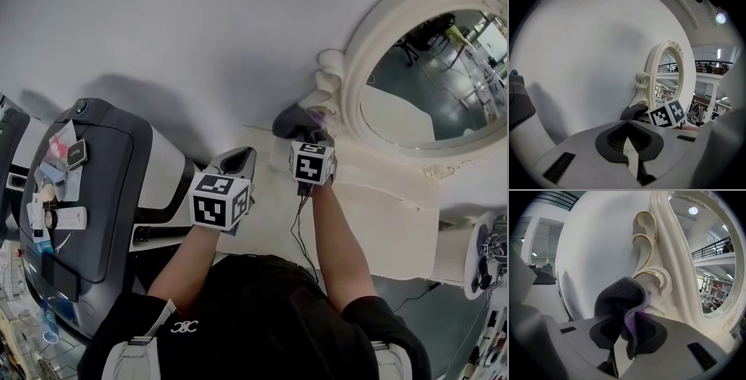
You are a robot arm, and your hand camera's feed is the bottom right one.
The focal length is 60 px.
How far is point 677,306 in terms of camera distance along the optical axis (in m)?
0.089

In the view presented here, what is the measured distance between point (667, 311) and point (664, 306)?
17 millimetres

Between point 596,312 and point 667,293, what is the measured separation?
0.142 m

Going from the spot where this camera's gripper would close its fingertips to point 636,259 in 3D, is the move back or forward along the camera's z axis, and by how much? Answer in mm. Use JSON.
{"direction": "forward", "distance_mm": 31}

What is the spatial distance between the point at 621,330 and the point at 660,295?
10.1cm

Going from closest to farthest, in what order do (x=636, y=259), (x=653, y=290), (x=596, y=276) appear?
1. (x=653, y=290)
2. (x=636, y=259)
3. (x=596, y=276)

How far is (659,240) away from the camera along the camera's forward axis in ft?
0.245

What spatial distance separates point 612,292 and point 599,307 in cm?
4.2

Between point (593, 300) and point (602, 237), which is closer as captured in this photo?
point (602, 237)

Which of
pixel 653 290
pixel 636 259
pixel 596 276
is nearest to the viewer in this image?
pixel 653 290

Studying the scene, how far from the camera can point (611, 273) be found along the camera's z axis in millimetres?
171

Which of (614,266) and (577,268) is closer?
(614,266)

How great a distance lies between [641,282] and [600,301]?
0.084 meters

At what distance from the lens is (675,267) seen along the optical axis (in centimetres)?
7.2

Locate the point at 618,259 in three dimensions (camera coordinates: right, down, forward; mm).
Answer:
(-29, -75, 154)

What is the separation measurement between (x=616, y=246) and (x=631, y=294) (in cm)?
15.2

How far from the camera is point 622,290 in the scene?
0.080 m

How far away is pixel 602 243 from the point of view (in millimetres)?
160

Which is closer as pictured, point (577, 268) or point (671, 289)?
point (671, 289)

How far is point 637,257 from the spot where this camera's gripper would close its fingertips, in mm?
132

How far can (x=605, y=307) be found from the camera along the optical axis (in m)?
0.092

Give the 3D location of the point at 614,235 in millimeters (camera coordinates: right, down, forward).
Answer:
(-44, -156, 141)

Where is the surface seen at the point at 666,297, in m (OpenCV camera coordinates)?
(0.074, 0.025, 0.097)

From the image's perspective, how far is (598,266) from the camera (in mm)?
185

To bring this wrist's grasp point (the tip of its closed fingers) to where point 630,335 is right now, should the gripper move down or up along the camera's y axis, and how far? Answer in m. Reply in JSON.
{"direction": "down", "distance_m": 0.040}

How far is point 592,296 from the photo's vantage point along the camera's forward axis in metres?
0.231

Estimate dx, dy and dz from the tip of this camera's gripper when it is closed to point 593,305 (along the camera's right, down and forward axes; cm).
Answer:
(-16.5, 4.8, 13.7)
